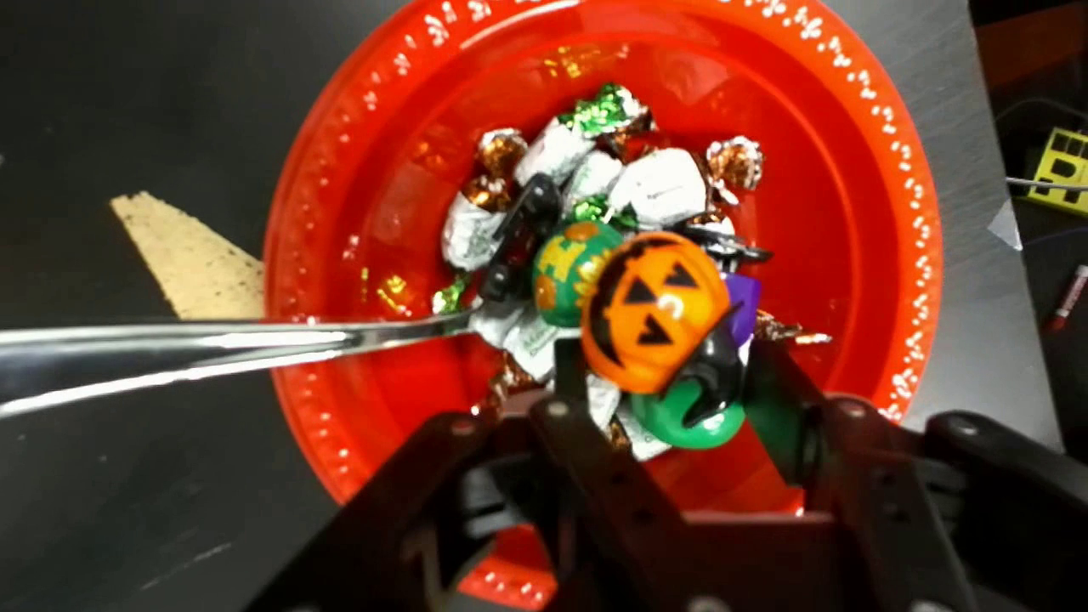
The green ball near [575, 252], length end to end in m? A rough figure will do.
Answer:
My estimate is 0.03 m.
